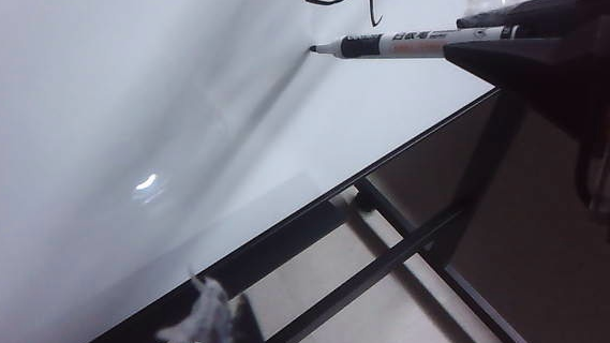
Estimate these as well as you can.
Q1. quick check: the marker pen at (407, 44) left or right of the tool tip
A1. Right, I think.

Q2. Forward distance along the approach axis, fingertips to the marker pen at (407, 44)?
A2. About 195 millimeters along the axis.

